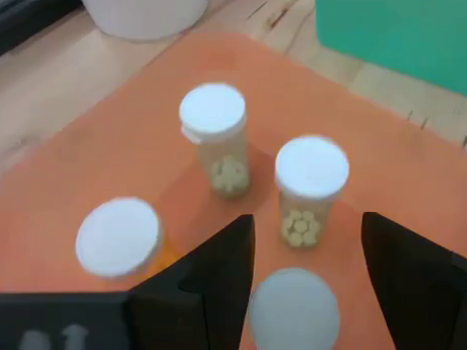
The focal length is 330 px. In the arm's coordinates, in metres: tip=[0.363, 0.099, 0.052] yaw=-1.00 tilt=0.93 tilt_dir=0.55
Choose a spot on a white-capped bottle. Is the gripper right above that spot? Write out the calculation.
White-capped bottle: pixel (293, 308)
Going straight down, the gripper lands at: (294, 277)
Error right in the picture ≈ -0.006 m
Error up in the picture ≈ -0.026 m
Picture right, in the arm's axes = (cos(yaw), sin(yaw)) = (cos(-1.00), sin(-1.00)) = (0.540, -0.841)
Picture up, in the arm's axes = (-sin(yaw), cos(yaw)) = (0.841, 0.540)
Move = error right × picture right + error up × picture up = -0.006 × (0.540, -0.841) + (-0.026) × (0.841, 0.540) = (-0.025, -0.009) m
New position = tip + move = (0.363, 0.099) + (-0.025, -0.009) = (0.338, 0.090) m
Distance to move = √((-0.025)² + (-0.009)²) = 0.027 m
Lined up (within 0.02 m)? 0.027 ≥ 0.02, so no
